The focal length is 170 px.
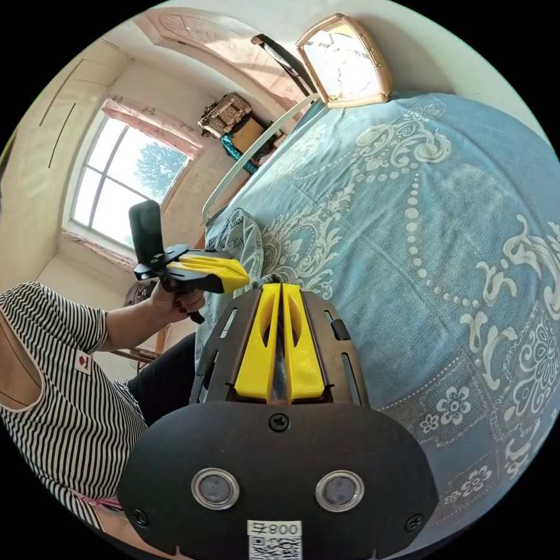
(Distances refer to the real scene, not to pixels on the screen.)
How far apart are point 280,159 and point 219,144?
8.962ft

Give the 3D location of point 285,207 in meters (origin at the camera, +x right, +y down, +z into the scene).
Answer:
(0.017, -0.211, 0.476)

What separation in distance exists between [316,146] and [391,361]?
68.6cm

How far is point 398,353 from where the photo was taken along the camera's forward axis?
0.163 metres

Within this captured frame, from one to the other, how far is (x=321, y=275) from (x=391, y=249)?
0.123m

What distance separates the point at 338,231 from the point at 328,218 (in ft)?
0.155

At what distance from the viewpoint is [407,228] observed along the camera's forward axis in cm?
21.0

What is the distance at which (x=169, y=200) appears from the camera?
9.182 ft

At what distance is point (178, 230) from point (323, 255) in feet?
12.816

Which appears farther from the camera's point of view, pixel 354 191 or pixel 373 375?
pixel 354 191

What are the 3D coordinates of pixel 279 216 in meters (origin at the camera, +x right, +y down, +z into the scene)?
(-0.001, -0.180, 0.476)

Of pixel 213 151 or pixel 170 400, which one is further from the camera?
pixel 213 151

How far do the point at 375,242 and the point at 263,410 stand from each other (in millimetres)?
271

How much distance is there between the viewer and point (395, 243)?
0.219 m

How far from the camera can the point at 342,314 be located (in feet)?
0.785

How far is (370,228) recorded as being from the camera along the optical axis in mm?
259

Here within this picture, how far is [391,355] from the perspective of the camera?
6.64 inches

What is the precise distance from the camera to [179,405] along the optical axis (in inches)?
16.21

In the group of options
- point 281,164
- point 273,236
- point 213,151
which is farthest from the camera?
point 213,151

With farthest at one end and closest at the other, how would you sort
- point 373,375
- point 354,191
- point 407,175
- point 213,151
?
1. point 213,151
2. point 354,191
3. point 407,175
4. point 373,375

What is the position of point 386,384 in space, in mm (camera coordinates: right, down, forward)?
(126, 121, 157)

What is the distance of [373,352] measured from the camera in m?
0.186

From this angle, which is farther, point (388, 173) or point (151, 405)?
point (151, 405)
